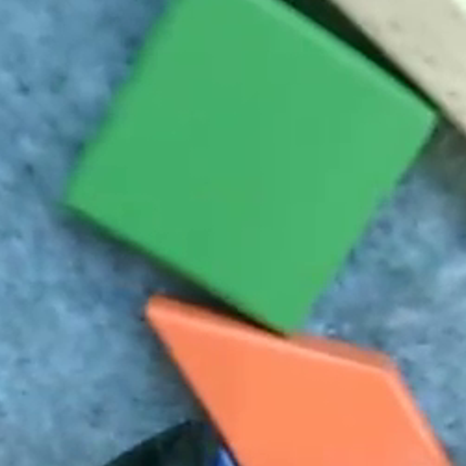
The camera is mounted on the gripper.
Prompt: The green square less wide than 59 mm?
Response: Yes.

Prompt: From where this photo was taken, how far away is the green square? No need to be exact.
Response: I'd say 103 mm.

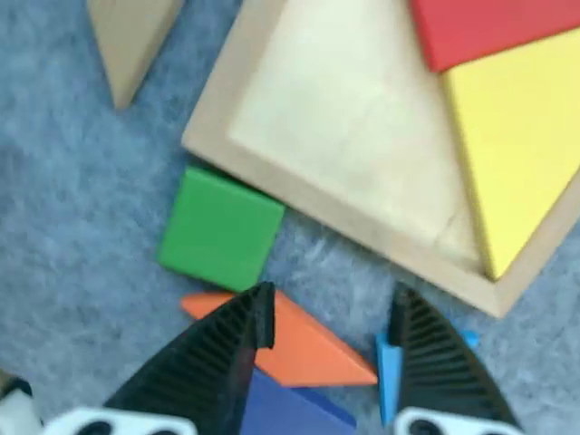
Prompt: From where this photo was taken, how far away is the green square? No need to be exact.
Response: I'd say 135 mm.

